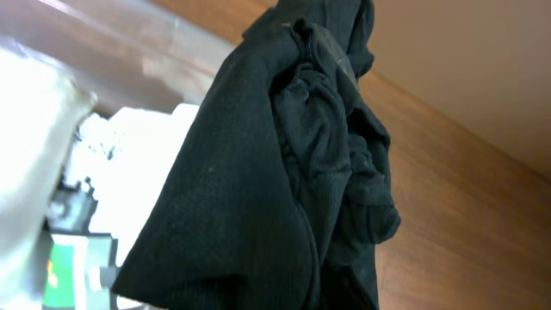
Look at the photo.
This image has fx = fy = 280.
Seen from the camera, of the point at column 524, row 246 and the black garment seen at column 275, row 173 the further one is the point at column 524, row 246.
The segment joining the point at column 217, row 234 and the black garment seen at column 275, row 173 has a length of 2.1 centimetres.
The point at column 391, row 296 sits 39.6 centimetres from the camera.
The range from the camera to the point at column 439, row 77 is 45.8 centimetres.
